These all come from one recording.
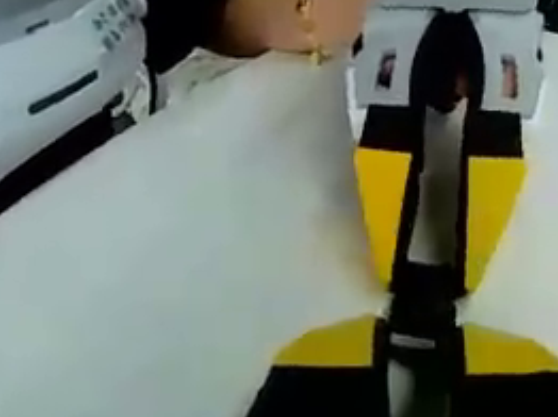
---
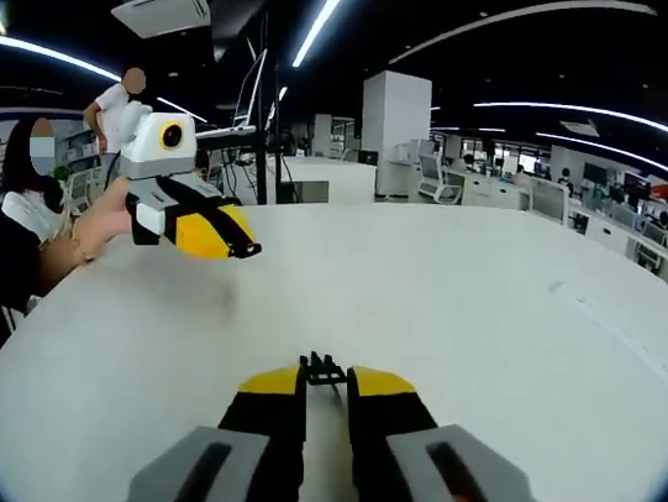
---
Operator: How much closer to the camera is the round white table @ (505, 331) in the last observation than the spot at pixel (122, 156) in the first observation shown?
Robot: 7.4 cm.
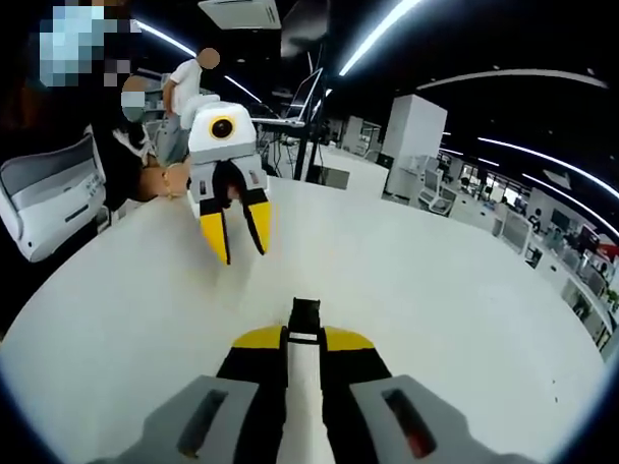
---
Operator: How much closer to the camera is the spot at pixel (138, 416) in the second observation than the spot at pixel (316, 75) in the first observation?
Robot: 25.2 cm.
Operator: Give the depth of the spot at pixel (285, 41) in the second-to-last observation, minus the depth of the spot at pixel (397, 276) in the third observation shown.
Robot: 276.0 cm.
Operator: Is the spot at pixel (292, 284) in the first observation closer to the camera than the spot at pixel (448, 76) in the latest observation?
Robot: Yes.
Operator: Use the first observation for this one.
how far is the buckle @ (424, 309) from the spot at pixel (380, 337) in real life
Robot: Roughly 4.2 cm.
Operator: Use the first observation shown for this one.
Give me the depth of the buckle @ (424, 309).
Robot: Roughly 14.5 cm.
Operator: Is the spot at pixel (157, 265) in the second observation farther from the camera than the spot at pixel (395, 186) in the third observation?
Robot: No.
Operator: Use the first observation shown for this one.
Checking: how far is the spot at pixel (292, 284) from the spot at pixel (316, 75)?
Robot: Roughly 21.8 cm.
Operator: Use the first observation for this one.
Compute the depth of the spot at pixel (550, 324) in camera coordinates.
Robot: Roughly 13.9 cm.
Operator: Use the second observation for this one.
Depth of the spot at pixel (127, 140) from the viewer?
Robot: Roughly 19.3 cm.
